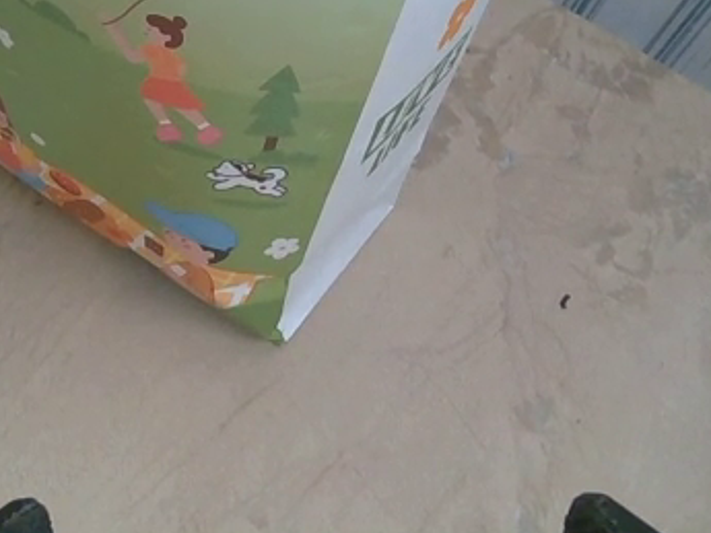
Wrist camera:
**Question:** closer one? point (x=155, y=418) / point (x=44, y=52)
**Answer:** Point (x=44, y=52)

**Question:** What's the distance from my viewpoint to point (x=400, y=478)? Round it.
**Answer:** Around 0.35 metres

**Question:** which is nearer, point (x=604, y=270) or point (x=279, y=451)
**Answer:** Point (x=279, y=451)

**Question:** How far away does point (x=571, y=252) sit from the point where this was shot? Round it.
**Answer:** Around 0.45 metres

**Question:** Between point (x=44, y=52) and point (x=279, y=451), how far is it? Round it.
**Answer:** Around 0.18 metres

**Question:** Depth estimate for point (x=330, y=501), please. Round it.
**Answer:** Around 0.33 metres

